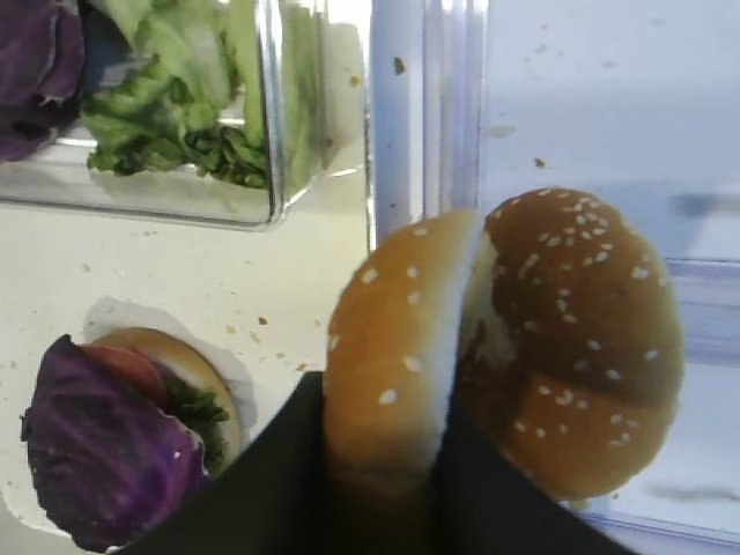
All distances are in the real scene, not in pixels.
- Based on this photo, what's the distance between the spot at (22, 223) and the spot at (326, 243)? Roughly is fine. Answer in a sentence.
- My estimate is 0.15m.
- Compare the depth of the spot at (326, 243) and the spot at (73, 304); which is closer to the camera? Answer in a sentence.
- The spot at (326, 243) is in front.
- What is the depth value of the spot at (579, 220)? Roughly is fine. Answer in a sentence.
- It's 0.14m away.
